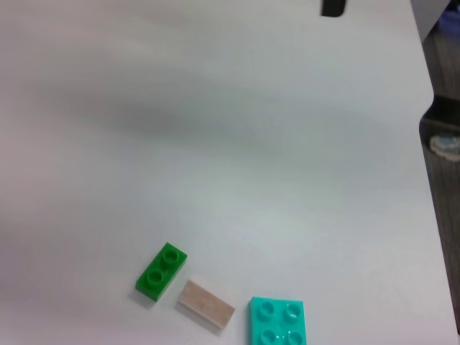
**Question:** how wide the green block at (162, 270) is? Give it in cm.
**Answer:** 1.6 cm.

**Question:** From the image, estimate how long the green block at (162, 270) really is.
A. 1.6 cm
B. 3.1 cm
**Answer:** B

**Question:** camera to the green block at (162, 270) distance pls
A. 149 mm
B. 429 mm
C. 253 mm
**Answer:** C

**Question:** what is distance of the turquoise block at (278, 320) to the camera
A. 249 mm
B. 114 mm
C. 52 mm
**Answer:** A

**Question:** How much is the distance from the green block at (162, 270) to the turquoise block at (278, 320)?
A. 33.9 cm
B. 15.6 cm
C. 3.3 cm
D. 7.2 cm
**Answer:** D

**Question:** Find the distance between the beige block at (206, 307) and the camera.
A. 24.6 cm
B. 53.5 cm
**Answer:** A

